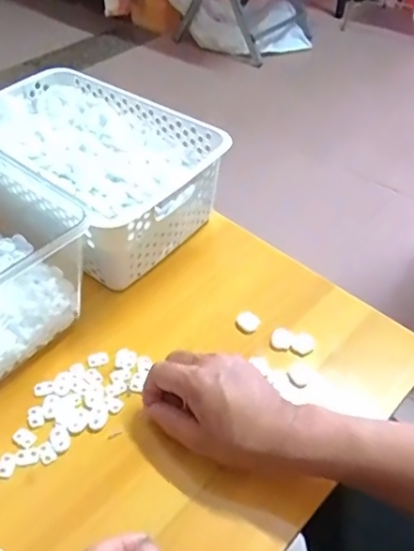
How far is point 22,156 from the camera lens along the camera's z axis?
1.995 ft

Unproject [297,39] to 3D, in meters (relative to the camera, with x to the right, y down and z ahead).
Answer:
(0.361, -0.944, 2.118)

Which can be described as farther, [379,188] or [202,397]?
[379,188]

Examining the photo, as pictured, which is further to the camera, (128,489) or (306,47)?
(306,47)

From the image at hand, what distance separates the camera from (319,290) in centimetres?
60.2

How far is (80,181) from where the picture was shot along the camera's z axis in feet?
1.89

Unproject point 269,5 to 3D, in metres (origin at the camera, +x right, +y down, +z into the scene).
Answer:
(0.256, -1.098, 2.134)

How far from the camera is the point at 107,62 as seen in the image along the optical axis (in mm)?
2140

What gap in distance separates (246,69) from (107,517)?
6.296 ft

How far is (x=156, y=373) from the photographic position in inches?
18.01

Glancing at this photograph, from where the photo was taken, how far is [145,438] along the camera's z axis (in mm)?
476

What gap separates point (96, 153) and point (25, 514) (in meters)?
0.38

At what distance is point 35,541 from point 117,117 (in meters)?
0.47

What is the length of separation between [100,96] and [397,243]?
4.016ft

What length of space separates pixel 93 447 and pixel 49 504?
0.180 feet

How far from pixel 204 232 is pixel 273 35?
1.69 m

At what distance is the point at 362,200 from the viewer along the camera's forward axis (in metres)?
1.62

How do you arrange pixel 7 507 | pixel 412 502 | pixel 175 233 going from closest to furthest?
pixel 412 502
pixel 7 507
pixel 175 233

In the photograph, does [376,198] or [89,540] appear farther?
[376,198]

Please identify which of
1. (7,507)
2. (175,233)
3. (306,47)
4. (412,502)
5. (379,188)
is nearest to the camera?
(412,502)

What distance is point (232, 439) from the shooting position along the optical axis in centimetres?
42.9

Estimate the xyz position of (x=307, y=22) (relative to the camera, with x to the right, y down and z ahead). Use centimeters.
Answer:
(41.3, -103.8, 217.1)

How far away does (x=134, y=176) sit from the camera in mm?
592
